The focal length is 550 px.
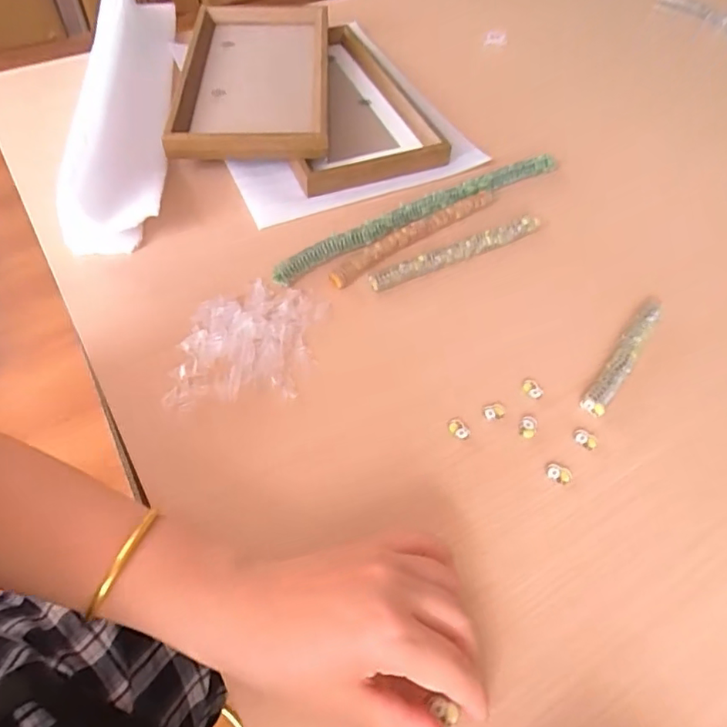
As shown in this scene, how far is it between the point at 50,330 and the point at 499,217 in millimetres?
1072

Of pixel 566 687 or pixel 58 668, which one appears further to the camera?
pixel 58 668

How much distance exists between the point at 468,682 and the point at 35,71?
712mm

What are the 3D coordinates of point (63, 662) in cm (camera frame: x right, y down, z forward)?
(-23.5, 23.5, 43.3)

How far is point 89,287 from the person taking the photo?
0.435 meters

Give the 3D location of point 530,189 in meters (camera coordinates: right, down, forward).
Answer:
(0.160, -0.168, 0.531)

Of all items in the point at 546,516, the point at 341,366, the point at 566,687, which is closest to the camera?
the point at 566,687

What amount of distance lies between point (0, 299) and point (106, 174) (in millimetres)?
1012

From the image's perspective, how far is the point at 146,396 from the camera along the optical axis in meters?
0.378

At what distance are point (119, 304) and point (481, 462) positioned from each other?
29.6cm

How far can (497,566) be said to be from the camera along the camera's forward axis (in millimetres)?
326

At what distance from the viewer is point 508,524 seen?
0.340 metres

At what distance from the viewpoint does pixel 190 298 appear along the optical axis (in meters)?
0.435

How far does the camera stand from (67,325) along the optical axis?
1.195 meters

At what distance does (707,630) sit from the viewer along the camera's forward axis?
316mm

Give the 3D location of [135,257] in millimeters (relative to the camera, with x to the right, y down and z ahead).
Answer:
(-190, -88, 458)

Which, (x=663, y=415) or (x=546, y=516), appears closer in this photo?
(x=546, y=516)

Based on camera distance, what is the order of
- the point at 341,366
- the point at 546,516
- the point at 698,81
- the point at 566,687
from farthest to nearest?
1. the point at 698,81
2. the point at 341,366
3. the point at 546,516
4. the point at 566,687

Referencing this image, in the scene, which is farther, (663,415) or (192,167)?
(192,167)

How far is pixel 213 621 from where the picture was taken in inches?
10.18

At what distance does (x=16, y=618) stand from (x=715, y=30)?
3.389 feet

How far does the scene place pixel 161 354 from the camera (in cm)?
39.6

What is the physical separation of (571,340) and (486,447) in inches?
4.86
